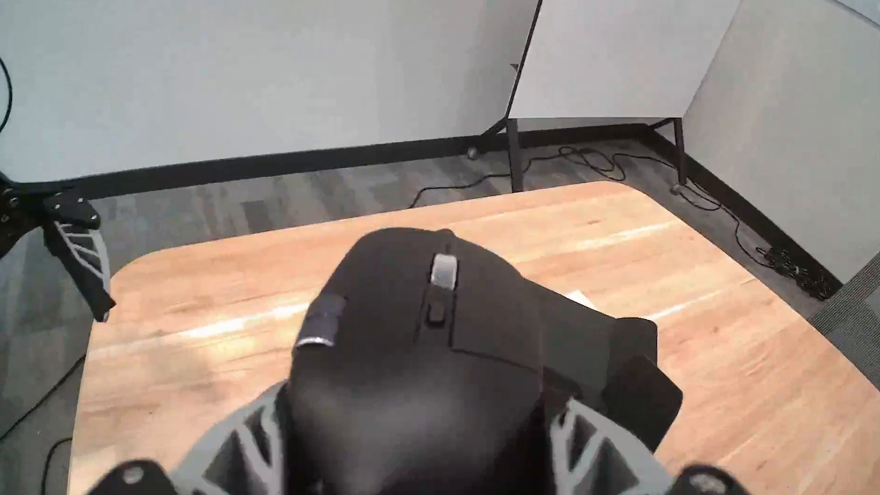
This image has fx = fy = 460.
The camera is 42.6 centimeters above the tabletop.
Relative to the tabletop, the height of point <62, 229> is 24.0 centimeters.
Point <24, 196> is 25.4 centimeters above the tabletop.
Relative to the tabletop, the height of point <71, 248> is 23.6 centimeters.
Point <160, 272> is 0.0 centimeters above the tabletop.
